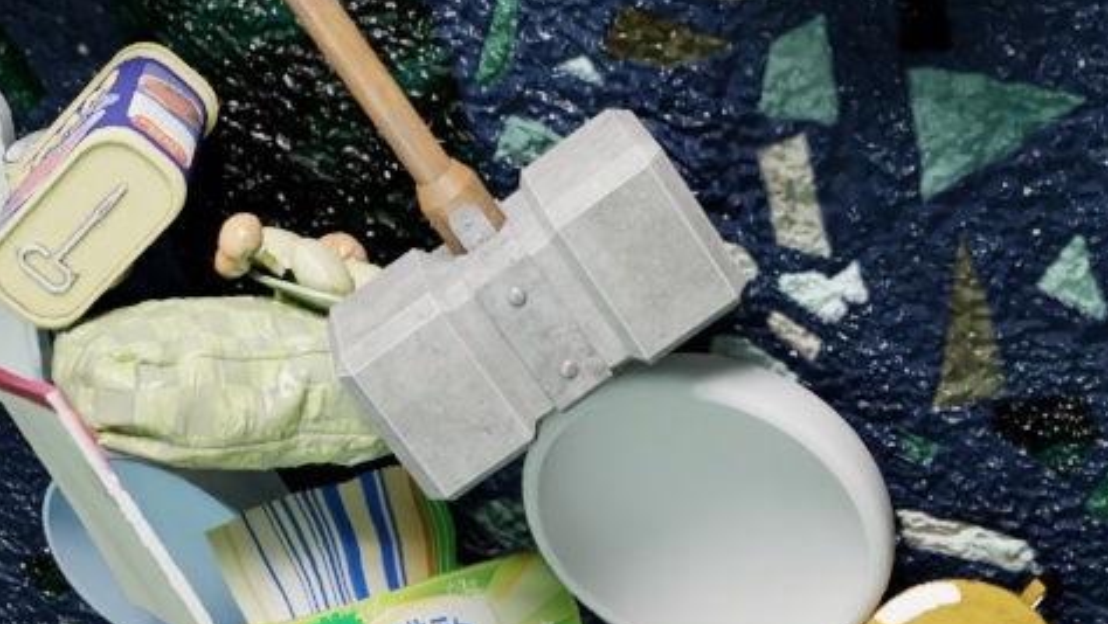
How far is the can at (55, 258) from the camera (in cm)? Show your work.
Edge pixels: (33, 280), (129, 185)
Real span ≈ 6.8 cm
Span in the image = √((129 − 33)² + (280 − 185)²) = 135 px
Focal length ≈ 2140 px
Depth = focal length × real span ÷ span in the image = 2140 × 6.8 ÷ 135 = 107.8 cm
